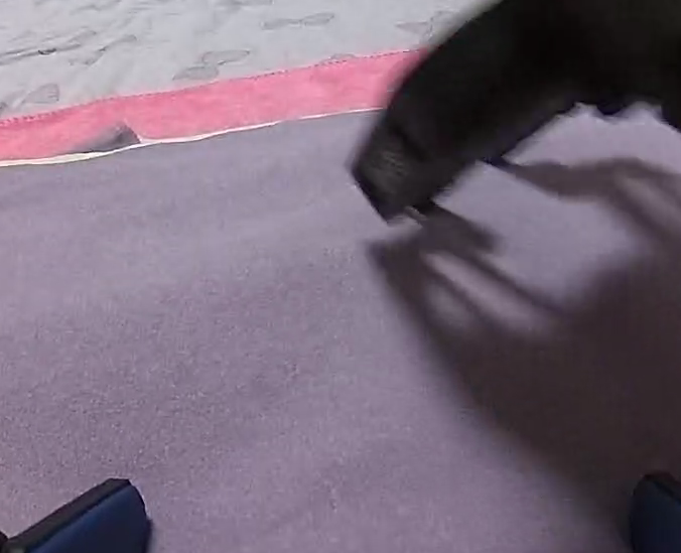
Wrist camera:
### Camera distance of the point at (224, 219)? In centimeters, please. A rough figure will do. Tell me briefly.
The z-distance from the camera to the point at (224, 219) is 23 cm.

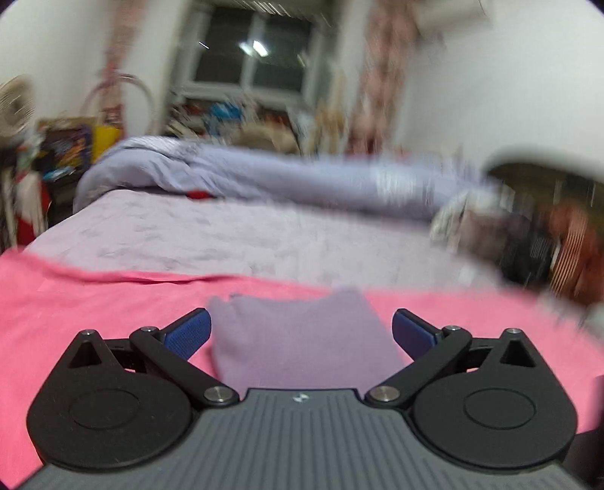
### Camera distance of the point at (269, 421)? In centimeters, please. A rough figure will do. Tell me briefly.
The z-distance from the camera to the point at (269, 421) is 5 cm.

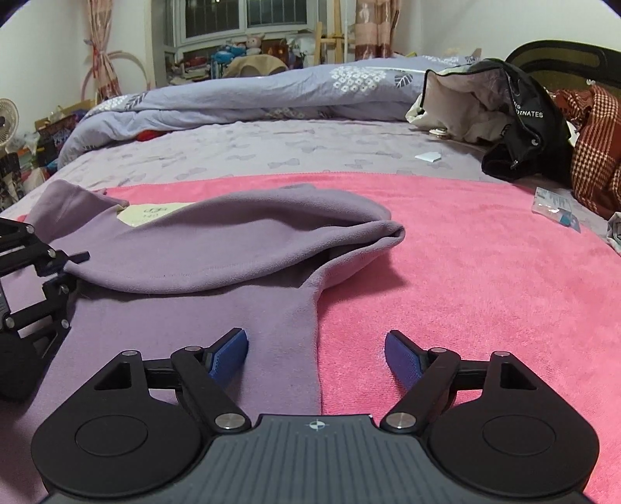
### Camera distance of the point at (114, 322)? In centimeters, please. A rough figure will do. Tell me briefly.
The z-distance from the camera to the point at (114, 322) is 14 cm.

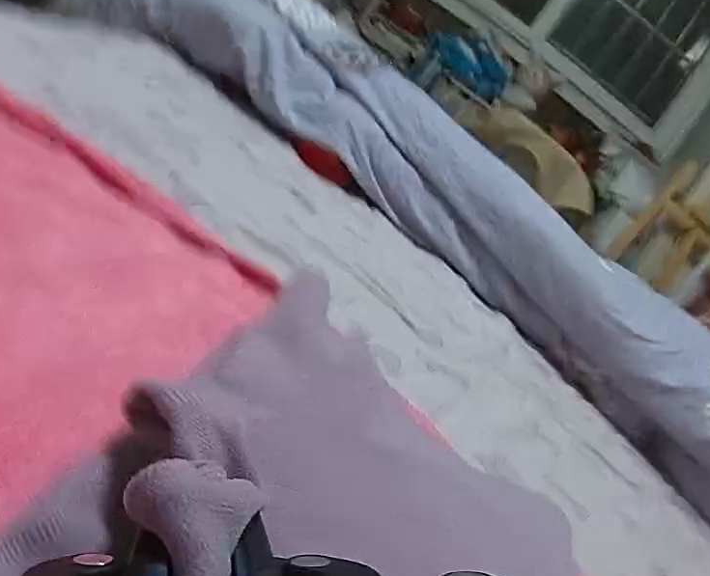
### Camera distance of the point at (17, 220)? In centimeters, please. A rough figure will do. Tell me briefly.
The z-distance from the camera to the point at (17, 220) is 27 cm.

